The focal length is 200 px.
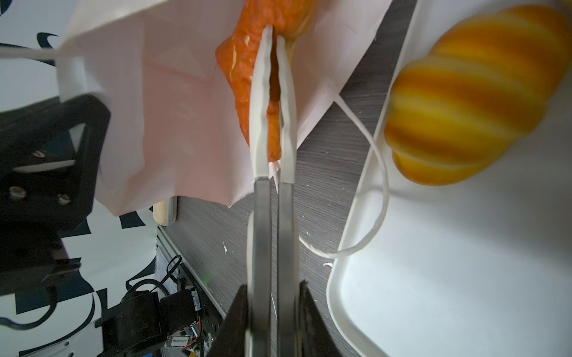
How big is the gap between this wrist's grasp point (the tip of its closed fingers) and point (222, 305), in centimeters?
32.2

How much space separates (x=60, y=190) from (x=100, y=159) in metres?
0.03

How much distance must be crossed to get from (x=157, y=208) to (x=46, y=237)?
0.39 metres

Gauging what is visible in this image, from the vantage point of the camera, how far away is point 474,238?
12.6 centimetres

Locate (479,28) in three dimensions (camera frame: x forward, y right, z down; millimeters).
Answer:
(99, 102, -70)

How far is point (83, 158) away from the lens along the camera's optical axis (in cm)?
12.9

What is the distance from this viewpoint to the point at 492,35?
0.308ft

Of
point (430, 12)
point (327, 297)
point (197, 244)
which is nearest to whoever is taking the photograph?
point (430, 12)

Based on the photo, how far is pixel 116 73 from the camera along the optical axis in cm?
12.6

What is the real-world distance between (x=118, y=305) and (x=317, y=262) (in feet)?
1.13

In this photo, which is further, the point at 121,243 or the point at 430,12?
the point at 121,243

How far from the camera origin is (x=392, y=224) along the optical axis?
0.16 meters

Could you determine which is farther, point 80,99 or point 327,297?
point 327,297

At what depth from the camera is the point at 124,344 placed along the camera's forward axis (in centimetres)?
30.3

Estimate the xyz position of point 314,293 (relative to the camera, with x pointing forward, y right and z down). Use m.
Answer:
(0.217, 0.044, 0.115)

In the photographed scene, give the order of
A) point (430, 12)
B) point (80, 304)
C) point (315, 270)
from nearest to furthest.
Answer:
point (430, 12)
point (315, 270)
point (80, 304)

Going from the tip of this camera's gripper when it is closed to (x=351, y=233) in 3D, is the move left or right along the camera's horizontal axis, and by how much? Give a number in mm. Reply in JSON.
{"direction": "right", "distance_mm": 72}

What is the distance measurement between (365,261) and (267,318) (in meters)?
0.13

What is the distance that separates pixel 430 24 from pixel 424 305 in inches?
7.37

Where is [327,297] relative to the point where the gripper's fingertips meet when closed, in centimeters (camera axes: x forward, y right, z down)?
(9.4, 5.3, 5.3)

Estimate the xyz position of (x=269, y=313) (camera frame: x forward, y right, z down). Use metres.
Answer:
(0.076, -0.001, 0.047)

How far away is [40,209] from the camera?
0.394ft

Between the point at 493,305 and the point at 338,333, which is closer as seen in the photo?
the point at 493,305

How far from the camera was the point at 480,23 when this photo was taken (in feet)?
0.33

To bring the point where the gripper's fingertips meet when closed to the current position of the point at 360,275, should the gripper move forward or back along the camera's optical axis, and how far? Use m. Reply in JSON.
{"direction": "forward", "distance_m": 0.083}

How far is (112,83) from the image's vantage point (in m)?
0.13
